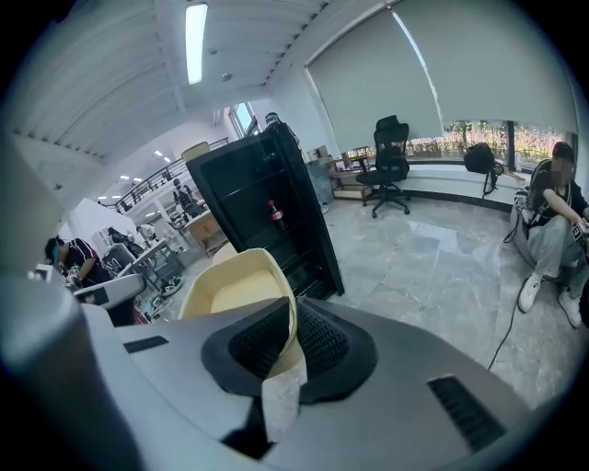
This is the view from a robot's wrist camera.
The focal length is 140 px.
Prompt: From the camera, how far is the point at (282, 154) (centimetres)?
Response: 48.6 cm

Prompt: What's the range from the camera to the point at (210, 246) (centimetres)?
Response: 226.1 cm

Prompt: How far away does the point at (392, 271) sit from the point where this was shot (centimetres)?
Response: 81.2 cm

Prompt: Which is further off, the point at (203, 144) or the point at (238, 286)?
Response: The point at (203, 144)

